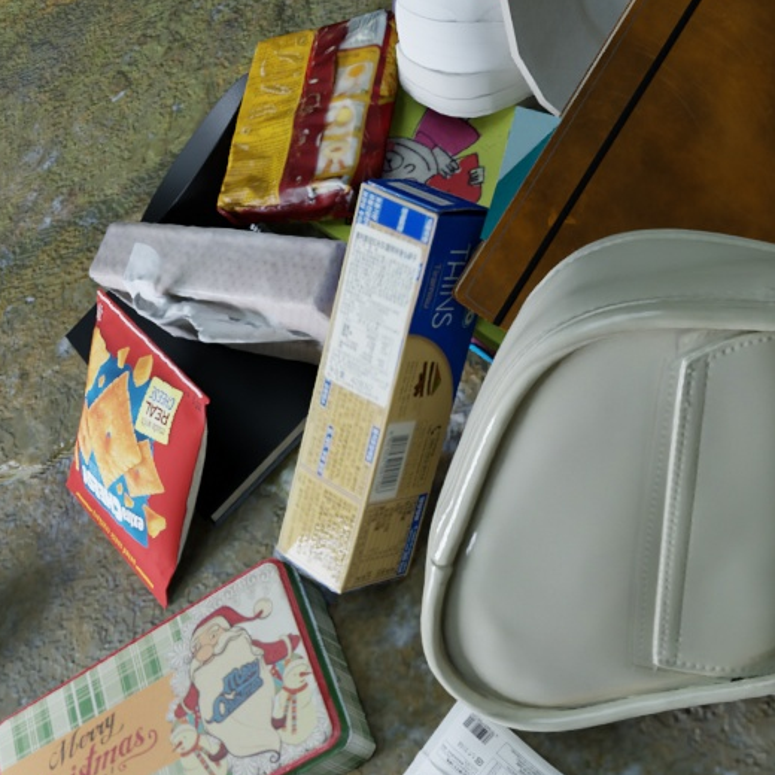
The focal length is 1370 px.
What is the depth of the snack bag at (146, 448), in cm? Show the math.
Edge pixels: (100, 292), (166, 604)
Physical size ≈ 18.9 cm
Size in pixels = √((166 - 100)² + (604 - 292)²) = 319 px
Distance from the camera = focal length · physical size / size in pixels = 1370 · 18.9 / 319 = 81.2 cm
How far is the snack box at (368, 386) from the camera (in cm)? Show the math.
Edge pixels: (431, 187), (337, 592)
Physical size ≈ 21.2 cm
Size in pixels = √((431 - 337)² + (592 - 187)²) = 416 px
Distance from the camera = focal length · physical size / size in pixels = 1370 · 21.2 / 416 = 69.8 cm
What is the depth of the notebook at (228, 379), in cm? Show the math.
Edge pixels: (92, 304), (239, 498)
Physical size ≈ 15.4 cm
Size in pixels = √((239 - 92)² + (498 - 304)²) = 243 px
Distance from the camera = focal length · physical size / size in pixels = 1370 · 15.4 / 243 = 86.8 cm
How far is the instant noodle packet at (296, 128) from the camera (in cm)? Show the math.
Edge pixels: (339, 22), (289, 222)
Physical size ≈ 11.7 cm
Size in pixels = √((339 - 289)² + (222 - 22)²) = 206 px
Distance from the camera = focal length · physical size / size in pixels = 1370 · 11.7 / 206 = 77.8 cm
